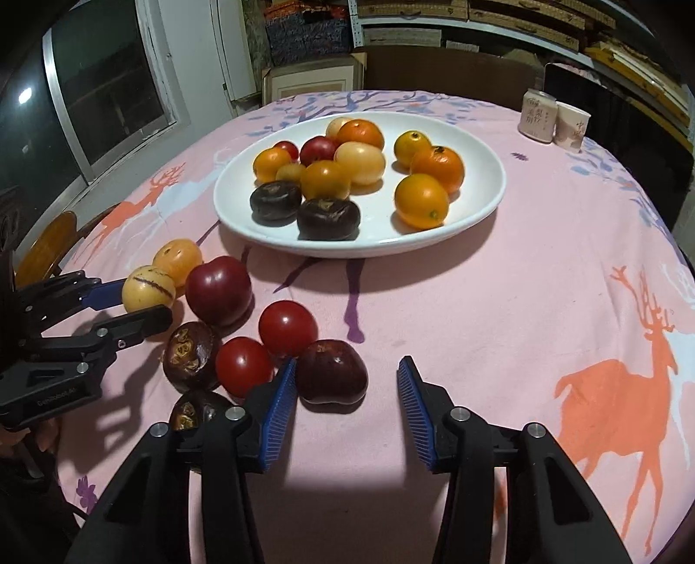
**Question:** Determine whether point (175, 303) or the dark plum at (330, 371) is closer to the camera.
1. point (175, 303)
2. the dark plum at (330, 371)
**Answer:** 2

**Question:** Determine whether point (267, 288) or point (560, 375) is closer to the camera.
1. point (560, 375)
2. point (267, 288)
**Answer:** 1

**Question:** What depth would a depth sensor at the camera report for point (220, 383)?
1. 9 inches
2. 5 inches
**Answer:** 2

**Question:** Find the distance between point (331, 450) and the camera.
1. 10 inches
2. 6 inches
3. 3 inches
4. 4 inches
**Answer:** 4

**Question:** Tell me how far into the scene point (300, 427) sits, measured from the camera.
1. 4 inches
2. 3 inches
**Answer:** 1

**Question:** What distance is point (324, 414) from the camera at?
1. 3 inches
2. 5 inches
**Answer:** 2

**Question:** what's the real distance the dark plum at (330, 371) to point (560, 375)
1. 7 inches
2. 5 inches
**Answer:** 2

